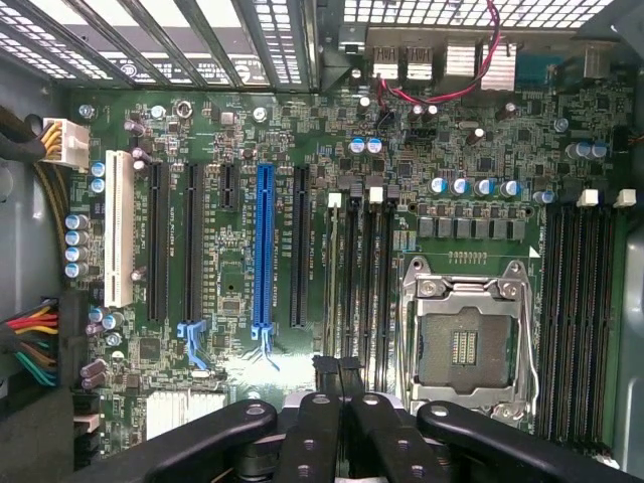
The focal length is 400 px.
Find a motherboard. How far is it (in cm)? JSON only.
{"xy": [334, 223], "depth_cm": 20.5}
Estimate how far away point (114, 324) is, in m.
0.224
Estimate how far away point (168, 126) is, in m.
0.227
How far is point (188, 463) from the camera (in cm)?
8.2
